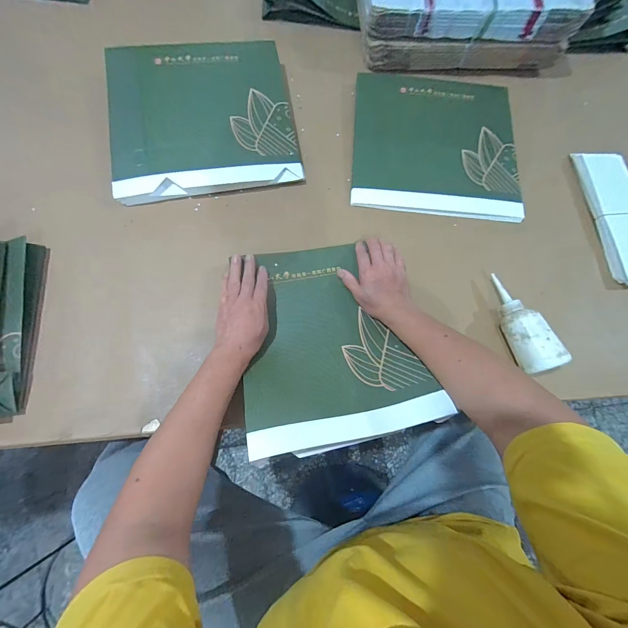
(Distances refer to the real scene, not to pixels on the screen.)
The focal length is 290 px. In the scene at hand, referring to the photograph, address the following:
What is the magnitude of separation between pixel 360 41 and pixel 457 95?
0.251 m

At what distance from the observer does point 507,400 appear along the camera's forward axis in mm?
300

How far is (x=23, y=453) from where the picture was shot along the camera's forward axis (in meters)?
0.904

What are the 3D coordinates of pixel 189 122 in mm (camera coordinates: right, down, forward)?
(-228, -350, 535)

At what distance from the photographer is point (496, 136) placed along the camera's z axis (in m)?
0.570

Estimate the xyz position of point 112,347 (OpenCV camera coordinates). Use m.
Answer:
(-0.309, 0.052, 0.448)

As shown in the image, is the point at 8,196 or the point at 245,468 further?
the point at 245,468

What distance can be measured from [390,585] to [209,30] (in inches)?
38.31

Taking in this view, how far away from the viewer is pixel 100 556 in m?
0.252

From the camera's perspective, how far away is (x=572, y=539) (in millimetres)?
191

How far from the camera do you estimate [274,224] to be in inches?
21.06

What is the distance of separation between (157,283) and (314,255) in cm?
26.4

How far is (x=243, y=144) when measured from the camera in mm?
532

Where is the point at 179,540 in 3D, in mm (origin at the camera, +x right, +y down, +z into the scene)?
(-131, 222, 287)

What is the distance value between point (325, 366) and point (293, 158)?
38.6 centimetres

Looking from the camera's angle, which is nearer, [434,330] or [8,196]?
[434,330]

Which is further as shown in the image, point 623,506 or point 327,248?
point 327,248

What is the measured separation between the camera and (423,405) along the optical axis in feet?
1.270

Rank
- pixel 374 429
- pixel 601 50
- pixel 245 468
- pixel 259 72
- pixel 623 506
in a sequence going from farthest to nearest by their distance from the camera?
pixel 245 468 > pixel 601 50 > pixel 259 72 > pixel 374 429 > pixel 623 506

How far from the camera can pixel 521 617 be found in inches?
6.71

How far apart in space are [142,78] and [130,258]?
1.094 feet

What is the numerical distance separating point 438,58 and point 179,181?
0.584 m

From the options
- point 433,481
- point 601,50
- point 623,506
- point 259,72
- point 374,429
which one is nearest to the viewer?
point 623,506
